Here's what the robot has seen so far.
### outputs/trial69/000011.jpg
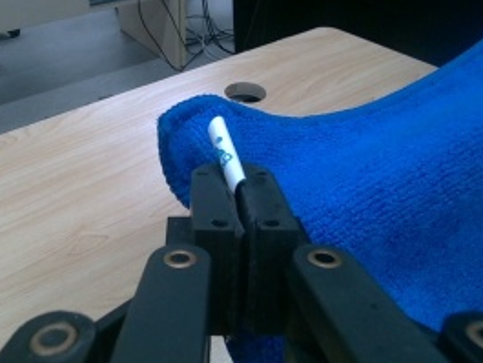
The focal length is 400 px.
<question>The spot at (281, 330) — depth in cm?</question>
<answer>8.4 centimeters.</answer>
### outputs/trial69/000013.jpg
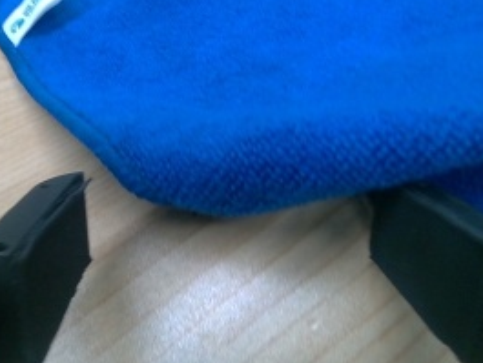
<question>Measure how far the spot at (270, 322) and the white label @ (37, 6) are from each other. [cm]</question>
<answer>14.7 centimeters.</answer>
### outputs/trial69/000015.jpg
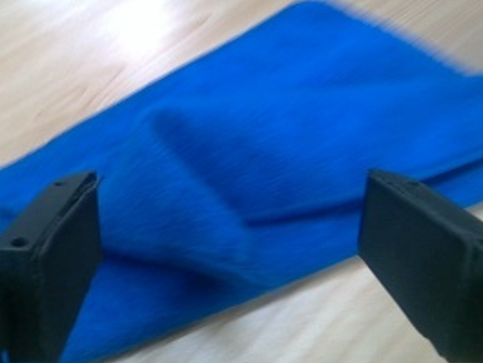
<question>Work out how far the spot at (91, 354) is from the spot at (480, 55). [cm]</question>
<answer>26.7 centimeters.</answer>
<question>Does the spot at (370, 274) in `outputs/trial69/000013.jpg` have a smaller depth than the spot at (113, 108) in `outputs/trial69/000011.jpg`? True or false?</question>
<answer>True.</answer>
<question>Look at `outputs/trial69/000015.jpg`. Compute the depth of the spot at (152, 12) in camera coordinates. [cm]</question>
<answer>26.6 centimeters.</answer>
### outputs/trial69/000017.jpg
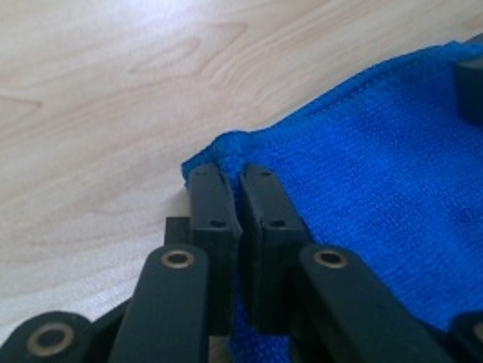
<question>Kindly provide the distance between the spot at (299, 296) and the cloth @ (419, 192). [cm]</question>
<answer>8.9 centimeters.</answer>
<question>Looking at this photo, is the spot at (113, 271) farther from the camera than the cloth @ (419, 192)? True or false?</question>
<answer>False.</answer>
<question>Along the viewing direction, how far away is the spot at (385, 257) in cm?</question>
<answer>12.6 centimeters.</answer>
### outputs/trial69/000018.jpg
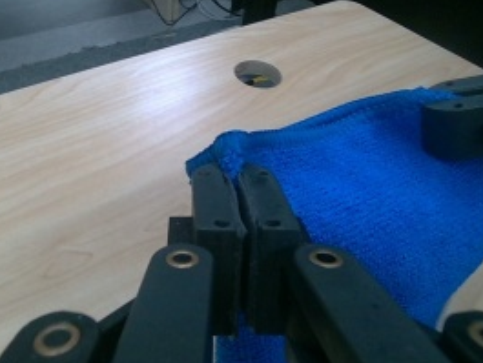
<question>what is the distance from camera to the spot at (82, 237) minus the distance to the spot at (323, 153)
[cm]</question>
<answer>9.8 centimeters.</answer>
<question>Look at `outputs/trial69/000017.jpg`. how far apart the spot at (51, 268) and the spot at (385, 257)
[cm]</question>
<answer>10.1 centimeters.</answer>
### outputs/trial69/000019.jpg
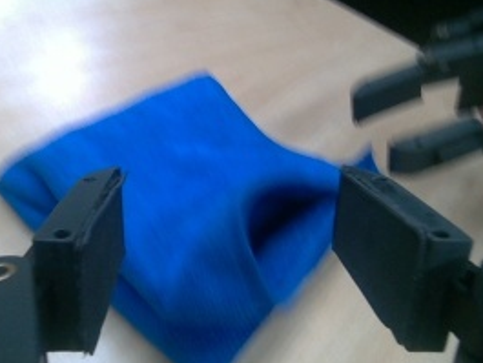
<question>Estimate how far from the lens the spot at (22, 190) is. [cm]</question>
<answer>17.6 centimeters.</answer>
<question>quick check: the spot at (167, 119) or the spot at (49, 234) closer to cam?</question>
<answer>The spot at (49, 234).</answer>
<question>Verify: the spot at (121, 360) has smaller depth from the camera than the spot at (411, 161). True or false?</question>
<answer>True.</answer>
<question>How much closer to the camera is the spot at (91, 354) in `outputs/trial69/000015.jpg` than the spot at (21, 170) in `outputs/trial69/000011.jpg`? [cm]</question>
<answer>20.2 centimeters.</answer>
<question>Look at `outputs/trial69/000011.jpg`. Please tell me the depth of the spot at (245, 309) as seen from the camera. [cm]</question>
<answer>8.5 centimeters.</answer>
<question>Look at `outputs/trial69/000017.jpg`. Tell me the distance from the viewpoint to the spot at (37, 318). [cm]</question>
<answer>5.7 centimeters.</answer>
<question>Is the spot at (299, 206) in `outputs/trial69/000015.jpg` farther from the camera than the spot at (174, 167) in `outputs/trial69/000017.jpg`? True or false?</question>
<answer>True.</answer>
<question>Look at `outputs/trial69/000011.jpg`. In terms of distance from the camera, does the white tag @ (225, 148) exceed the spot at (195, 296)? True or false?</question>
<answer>True.</answer>
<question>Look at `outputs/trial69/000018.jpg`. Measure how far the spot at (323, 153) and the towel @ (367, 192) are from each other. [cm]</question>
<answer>2.0 centimeters.</answer>
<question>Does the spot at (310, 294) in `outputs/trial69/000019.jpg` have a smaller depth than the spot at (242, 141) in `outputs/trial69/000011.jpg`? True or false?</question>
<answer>False.</answer>
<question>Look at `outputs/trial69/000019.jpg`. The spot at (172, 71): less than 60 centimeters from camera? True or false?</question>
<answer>True.</answer>
